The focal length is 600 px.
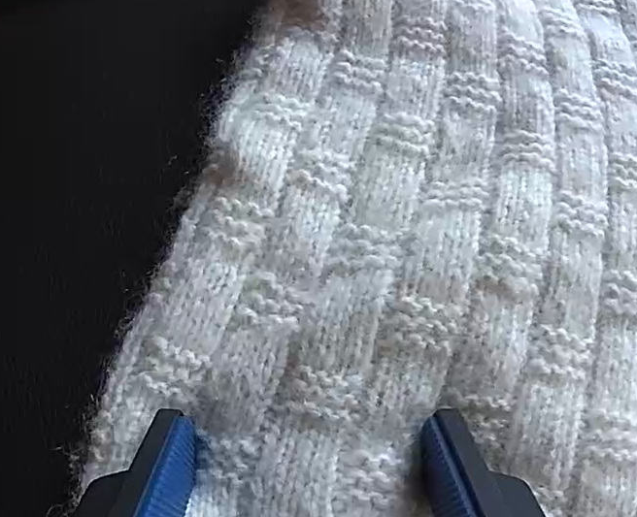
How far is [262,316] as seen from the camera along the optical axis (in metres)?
0.125

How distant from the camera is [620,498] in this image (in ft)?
0.338

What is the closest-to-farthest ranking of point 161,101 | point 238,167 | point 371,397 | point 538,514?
point 538,514
point 371,397
point 238,167
point 161,101

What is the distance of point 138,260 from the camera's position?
0.144 meters

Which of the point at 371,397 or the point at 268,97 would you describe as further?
the point at 268,97

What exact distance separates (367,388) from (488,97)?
0.263 ft

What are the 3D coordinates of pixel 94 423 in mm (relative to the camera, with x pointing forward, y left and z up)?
(123, 50, -37)

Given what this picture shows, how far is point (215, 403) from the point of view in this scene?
0.118 m

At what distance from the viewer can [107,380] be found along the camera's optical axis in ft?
0.420

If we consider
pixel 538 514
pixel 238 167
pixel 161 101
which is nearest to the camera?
pixel 538 514

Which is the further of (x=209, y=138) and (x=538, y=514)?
(x=209, y=138)

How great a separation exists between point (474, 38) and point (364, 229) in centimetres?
6.5

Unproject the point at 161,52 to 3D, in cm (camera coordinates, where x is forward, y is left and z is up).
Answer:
(17.2, 4.8, 6.4)

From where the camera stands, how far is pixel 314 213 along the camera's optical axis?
134 mm

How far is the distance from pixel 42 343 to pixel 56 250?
0.026m

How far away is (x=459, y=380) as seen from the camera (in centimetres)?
11.6

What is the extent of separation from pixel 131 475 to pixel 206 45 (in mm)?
129

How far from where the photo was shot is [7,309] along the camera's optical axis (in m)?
0.142

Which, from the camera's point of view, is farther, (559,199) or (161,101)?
(161,101)

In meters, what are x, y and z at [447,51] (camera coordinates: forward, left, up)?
(0.151, -0.035, 0.055)

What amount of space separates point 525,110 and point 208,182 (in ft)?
0.267

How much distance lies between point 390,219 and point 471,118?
3.6 cm

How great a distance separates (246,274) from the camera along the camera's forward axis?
129 millimetres
